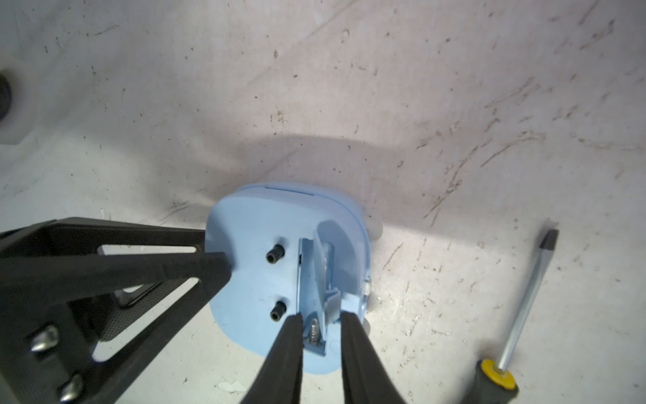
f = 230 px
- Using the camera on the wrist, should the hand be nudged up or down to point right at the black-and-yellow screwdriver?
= down
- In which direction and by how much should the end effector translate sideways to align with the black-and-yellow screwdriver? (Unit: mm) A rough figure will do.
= right by 88
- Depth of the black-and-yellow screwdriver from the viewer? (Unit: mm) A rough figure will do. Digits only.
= 114
